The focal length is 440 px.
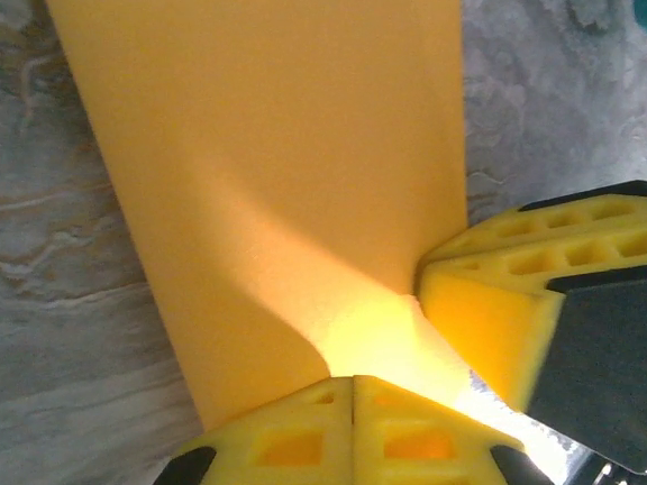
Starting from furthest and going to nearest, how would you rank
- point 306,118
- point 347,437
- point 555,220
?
1. point 555,220
2. point 306,118
3. point 347,437

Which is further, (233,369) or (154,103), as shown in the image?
(233,369)

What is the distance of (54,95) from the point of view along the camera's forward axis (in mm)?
63

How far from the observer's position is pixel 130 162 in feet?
0.226

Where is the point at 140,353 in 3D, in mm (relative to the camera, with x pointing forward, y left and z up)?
(81, 33, -20)

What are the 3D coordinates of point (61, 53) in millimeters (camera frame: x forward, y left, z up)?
(62, 37, 26)

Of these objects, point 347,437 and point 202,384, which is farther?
point 202,384

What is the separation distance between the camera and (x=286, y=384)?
0.329ft

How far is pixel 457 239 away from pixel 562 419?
52 millimetres

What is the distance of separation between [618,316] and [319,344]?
0.064 meters

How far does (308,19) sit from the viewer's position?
8.1cm

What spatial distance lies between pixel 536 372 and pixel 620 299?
0.081 ft

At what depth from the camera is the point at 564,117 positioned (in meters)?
0.157

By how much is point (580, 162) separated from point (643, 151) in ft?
0.251

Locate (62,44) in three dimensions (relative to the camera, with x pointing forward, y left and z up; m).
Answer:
(0.062, 0.036, 0.028)

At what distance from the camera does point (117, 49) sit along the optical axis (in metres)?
0.063

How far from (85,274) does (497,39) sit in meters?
0.118

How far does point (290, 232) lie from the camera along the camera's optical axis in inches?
3.58

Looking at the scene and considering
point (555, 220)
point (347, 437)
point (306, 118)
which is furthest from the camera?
point (555, 220)

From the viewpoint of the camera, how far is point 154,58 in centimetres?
6.7

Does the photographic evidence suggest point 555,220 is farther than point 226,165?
Yes

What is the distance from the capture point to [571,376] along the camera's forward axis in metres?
0.096
